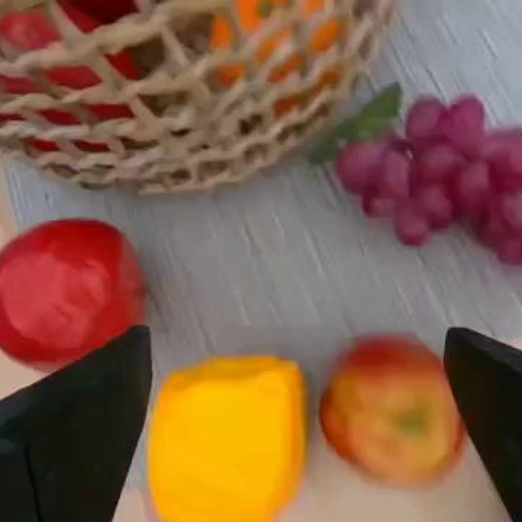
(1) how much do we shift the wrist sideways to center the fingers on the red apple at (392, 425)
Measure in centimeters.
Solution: right: 4.2 centimeters
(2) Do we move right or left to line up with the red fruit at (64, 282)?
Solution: left
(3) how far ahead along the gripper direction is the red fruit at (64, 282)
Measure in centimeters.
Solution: 9.8 centimeters
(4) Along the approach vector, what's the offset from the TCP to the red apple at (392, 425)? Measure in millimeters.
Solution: 60 millimeters
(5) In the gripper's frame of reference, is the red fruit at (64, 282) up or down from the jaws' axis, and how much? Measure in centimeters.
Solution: down: 2.5 centimeters
